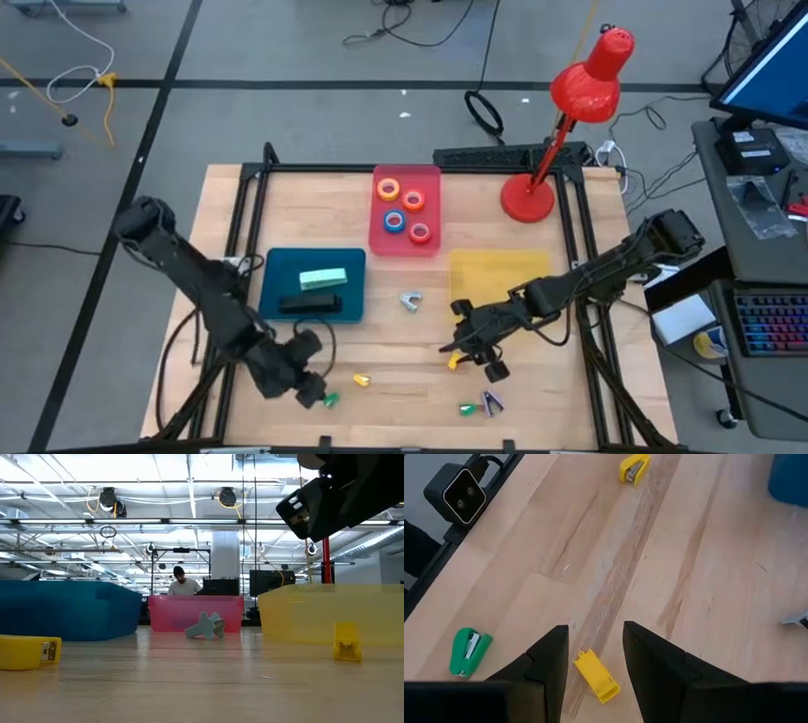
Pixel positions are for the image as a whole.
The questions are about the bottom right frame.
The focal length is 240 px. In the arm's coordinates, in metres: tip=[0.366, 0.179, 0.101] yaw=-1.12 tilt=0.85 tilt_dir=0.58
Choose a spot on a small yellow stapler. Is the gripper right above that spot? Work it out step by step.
Small yellow stapler: pixel (634, 467)
Where the gripper would land: (601, 664)
Error right in the image ≈ 0.048 m
Error up in the image ≈ 0.205 m
Image right, in the arm's axes = (cos(yaw), sin(yaw)) = (cos(-1.12), sin(-1.12)) = (0.436, -0.900)
Image up, in the arm's axes = (-sin(yaw), cos(yaw)) = (0.900, 0.436)
Move = error right × image right + error up × image up = 0.048 × (0.436, -0.900) + 0.205 × (0.900, 0.436) = (0.205, 0.046) m
Target = tip + move = (0.366, 0.179) + (0.205, 0.046) = (0.571, 0.225) m
Distance to move = √(0.205² + 0.046²) = 0.210 m
Lined up (within 0.02 m)? 0.210 ≥ 0.02, so no
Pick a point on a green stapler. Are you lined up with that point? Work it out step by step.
Green stapler: pixel (470, 651)
Where the gripper would land: (601, 664)
Error right in the image ≈ -0.107 m
Error up in the image ≈ 0.013 m
Image right, in the arm's axes = (cos(yaw), sin(yaw)) = (cos(-1.12), sin(-1.12)) = (0.436, -0.900)
Image up, in the arm's axes = (-sin(yaw), cos(yaw)) = (0.900, 0.436)
Move = error right × image right + error up × image up = -0.107 × (0.436, -0.900) + 0.013 × (0.900, 0.436) = (-0.035, 0.102) m
Target = tip + move = (0.366, 0.179) + (-0.035, 0.102) = (0.331, 0.281) m
Distance to move = √((-0.035)² + 0.102²) = 0.108 m
Lined up (within 0.02 m)? 0.108 ≥ 0.02, so no
